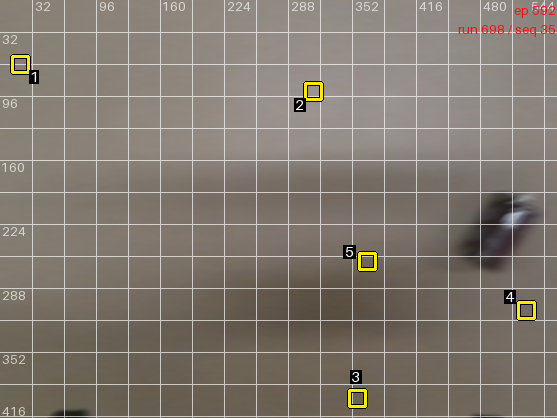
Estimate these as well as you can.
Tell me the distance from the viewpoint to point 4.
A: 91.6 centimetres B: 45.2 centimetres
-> B
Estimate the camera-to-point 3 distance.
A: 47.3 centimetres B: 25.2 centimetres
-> A
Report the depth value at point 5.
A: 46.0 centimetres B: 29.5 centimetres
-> A
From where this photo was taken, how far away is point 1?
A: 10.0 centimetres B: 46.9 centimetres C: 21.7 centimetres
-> B
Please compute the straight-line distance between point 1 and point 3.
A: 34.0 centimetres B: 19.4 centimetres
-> A
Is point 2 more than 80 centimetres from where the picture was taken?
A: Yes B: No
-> B
